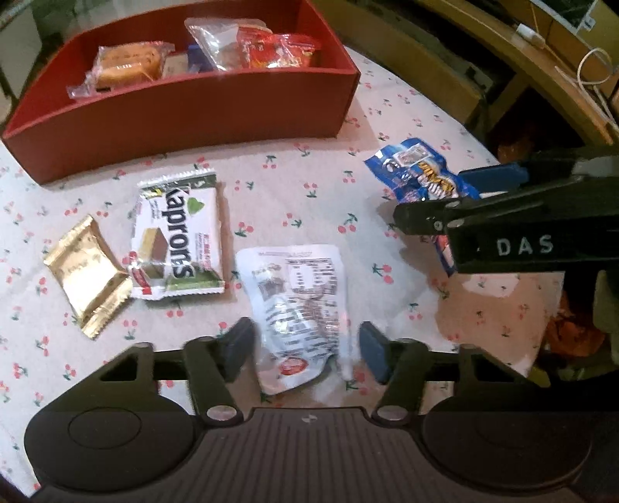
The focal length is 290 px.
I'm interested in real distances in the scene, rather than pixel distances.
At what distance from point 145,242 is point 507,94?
0.40 m

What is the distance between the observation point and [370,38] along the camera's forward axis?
0.32 meters

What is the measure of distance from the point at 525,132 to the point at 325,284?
1.113 ft

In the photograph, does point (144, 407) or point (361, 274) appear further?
point (361, 274)

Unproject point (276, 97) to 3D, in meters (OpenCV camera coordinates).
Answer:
(-0.022, -0.115, 0.181)

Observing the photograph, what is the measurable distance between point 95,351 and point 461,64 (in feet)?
1.55

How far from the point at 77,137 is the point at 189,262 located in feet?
0.46

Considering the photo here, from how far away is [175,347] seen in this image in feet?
0.50

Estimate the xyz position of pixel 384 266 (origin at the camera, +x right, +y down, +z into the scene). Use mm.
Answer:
(53, 4, 195)

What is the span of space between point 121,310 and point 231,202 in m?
0.10

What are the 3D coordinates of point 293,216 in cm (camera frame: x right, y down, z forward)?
(-1.0, -3.1, 19.8)

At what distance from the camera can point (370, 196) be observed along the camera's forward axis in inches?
8.49

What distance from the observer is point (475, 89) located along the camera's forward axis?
0.24 metres

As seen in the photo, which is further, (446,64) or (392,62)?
(392,62)

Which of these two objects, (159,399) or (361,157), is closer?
(159,399)

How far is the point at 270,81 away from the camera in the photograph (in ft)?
0.54

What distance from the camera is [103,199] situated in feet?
0.58

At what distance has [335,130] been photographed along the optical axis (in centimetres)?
22.5

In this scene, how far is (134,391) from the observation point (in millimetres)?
61

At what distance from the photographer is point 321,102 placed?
0.19m

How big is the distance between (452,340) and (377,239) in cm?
9.2

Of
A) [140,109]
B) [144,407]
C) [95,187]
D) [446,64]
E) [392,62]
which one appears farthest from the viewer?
[392,62]

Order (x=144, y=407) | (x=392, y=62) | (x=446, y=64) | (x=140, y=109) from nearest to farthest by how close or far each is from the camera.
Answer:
(x=144, y=407) → (x=140, y=109) → (x=446, y=64) → (x=392, y=62)
